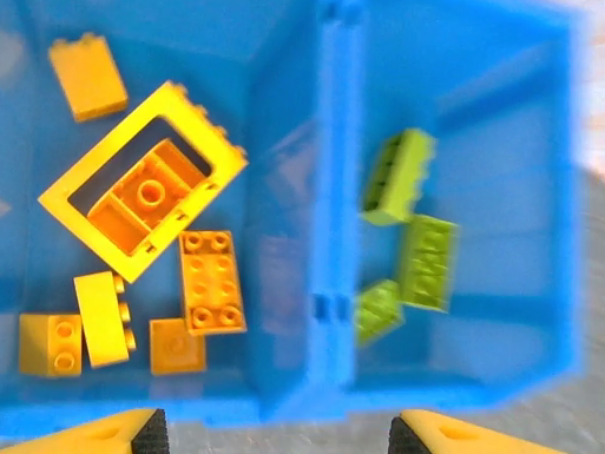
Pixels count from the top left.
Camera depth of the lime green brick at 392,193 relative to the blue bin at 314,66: farther.
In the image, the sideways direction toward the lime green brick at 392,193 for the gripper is right.
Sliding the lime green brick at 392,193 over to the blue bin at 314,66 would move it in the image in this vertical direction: up.
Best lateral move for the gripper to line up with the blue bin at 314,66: right.
